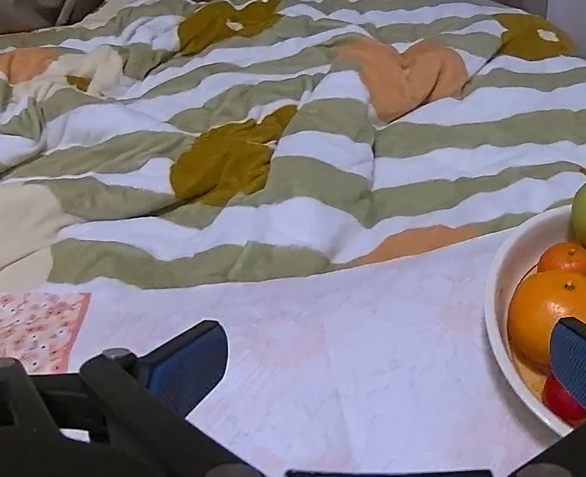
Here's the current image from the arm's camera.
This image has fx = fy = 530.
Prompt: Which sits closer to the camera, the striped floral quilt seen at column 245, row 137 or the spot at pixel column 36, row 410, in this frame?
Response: I'd say the spot at pixel column 36, row 410.

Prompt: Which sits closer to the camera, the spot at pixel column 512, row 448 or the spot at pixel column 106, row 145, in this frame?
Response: I'd say the spot at pixel column 512, row 448.

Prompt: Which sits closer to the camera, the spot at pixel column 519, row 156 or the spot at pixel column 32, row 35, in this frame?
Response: I'd say the spot at pixel column 519, row 156.

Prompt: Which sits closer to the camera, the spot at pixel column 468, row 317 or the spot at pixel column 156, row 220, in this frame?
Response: I'd say the spot at pixel column 468, row 317.

